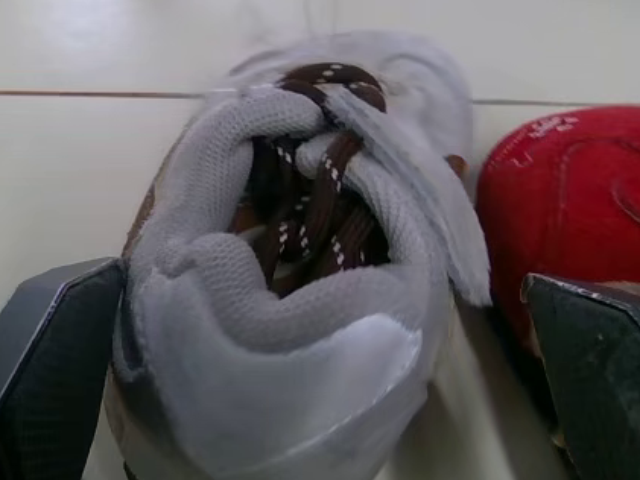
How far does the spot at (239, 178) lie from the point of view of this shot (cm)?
10.0 centimetres
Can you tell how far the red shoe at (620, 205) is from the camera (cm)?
13.9 centimetres
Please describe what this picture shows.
A light grey shoe with dark brown, white-flecked laces tucked into its opening stands on a pale tiled floor beside a red item, with dark gripper jaws at the left and right edges.
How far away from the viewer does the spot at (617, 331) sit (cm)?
7.9 centimetres
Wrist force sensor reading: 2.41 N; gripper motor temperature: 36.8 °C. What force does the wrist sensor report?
2.41 N
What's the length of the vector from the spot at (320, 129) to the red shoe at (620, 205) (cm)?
7.4 centimetres
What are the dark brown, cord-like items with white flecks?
They are shoelaces.
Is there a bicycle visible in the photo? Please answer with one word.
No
